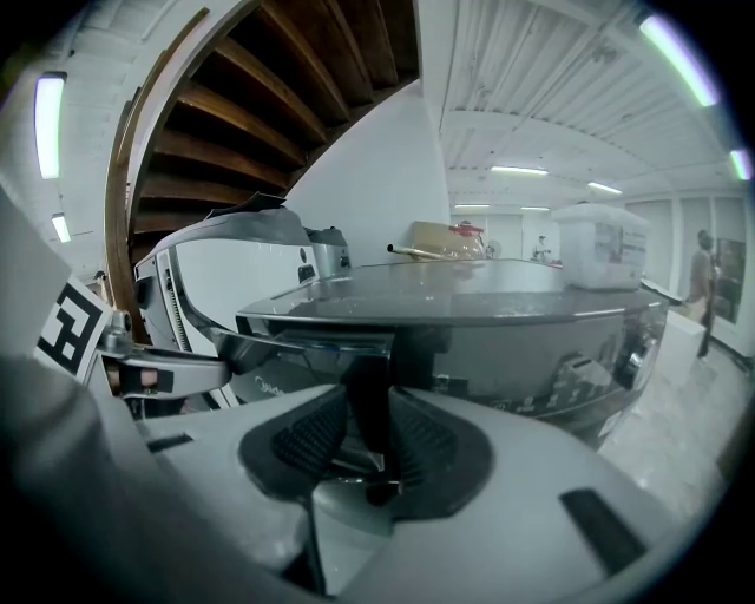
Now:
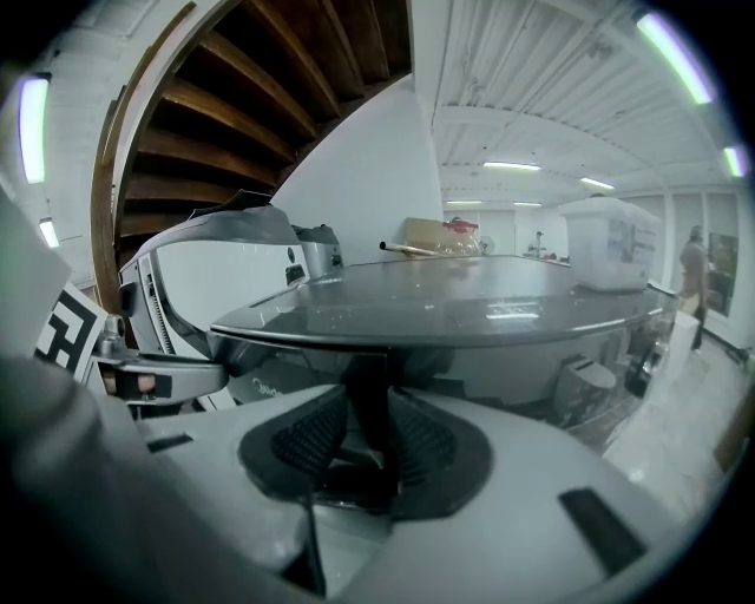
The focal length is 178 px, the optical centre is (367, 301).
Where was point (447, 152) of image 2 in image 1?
[455, 157]
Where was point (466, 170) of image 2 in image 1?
[474, 174]
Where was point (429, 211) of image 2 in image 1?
[437, 215]
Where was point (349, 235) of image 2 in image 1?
[358, 238]
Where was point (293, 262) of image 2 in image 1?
[304, 262]
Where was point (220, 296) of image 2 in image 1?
[236, 291]
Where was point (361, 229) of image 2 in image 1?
[369, 231]
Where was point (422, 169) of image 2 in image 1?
[430, 173]
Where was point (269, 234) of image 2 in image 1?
[283, 234]
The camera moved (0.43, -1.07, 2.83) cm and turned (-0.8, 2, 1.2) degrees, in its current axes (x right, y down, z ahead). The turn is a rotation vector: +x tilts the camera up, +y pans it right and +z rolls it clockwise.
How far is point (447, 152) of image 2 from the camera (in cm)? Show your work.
Match in image 1: (455, 157)
Lens distortion: too large to triangulate
Depth: about 237.6 cm
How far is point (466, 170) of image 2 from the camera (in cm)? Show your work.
Match in image 1: (474, 174)
Lens distortion: too large to triangulate
Depth: about 283.0 cm
